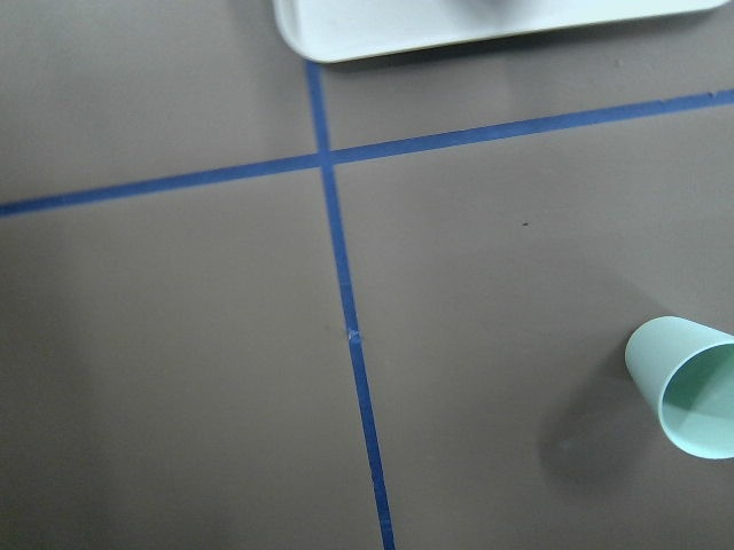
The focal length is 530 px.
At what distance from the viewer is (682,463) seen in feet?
1.365

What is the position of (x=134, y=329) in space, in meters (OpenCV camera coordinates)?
(-0.186, 0.041, 0.426)

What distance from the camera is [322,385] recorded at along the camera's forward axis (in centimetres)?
42.4

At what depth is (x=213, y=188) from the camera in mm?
396

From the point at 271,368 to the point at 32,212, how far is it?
22.0 cm

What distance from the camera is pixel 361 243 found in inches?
15.62

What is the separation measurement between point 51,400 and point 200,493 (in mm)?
147

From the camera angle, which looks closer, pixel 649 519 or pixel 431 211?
pixel 431 211

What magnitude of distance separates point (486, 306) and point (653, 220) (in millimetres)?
131

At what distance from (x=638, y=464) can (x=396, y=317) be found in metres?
0.224

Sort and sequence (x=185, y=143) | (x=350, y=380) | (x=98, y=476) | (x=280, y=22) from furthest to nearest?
1. (x=98, y=476)
2. (x=350, y=380)
3. (x=185, y=143)
4. (x=280, y=22)

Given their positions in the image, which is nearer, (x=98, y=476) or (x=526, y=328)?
(x=526, y=328)

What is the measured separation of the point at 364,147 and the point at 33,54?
24.9 centimetres

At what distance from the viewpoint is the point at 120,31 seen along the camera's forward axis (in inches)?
14.83

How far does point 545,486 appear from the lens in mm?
429

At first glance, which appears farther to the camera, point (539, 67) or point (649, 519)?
point (649, 519)

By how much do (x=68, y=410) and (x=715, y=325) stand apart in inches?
20.28

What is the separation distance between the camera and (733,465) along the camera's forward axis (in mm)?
414

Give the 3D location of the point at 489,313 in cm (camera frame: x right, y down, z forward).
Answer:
(9.1, 2.7, 40.1)

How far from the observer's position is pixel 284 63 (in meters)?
0.373

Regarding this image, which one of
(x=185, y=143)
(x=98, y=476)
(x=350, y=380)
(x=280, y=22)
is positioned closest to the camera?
(x=280, y=22)

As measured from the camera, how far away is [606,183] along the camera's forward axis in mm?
375

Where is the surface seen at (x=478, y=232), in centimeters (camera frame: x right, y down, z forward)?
(8.1, -3.4, 38.9)
